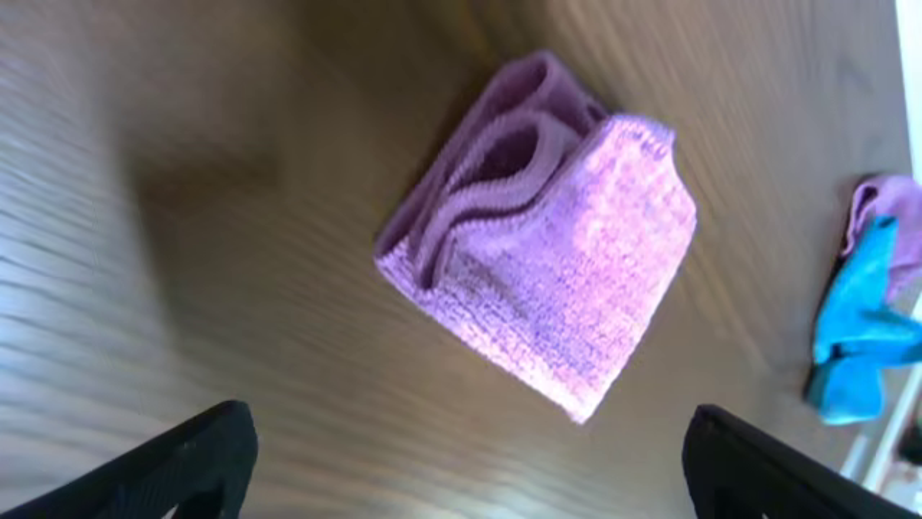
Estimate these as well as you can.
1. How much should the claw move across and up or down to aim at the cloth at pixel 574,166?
right: 37 mm, then up: 32 mm
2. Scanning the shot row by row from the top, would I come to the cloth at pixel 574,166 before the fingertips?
yes
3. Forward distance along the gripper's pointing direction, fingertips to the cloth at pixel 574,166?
about 84 mm
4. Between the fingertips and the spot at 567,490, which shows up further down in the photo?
the spot at 567,490
